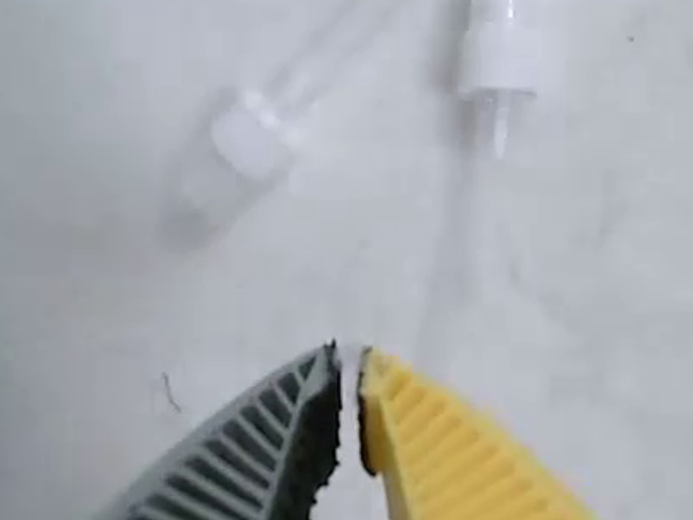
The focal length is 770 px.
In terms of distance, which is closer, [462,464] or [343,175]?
[462,464]

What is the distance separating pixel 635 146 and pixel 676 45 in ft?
0.100

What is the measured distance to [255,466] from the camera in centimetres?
10.5

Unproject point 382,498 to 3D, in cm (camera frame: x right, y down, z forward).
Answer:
(1.2, 7.6, 24.7)

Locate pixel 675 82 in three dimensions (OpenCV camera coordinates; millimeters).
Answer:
(93, -50, 214)

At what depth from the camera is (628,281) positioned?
220 millimetres

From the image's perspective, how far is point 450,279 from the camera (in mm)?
233

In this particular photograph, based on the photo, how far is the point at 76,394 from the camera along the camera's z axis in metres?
0.272

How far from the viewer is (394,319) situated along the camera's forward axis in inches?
9.41

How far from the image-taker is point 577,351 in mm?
226

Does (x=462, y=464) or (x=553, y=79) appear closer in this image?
(x=462, y=464)

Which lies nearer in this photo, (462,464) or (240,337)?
(462,464)

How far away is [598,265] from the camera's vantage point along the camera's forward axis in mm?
222

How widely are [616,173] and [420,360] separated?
0.267 ft

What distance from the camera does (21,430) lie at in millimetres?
279

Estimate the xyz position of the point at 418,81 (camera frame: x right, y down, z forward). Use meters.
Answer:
(0.022, -0.054, 0.233)

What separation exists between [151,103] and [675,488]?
20.1 cm

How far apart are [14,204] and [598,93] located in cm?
19.4

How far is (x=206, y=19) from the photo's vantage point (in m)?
0.249

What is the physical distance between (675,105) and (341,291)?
0.113m

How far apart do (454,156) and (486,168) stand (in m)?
0.010
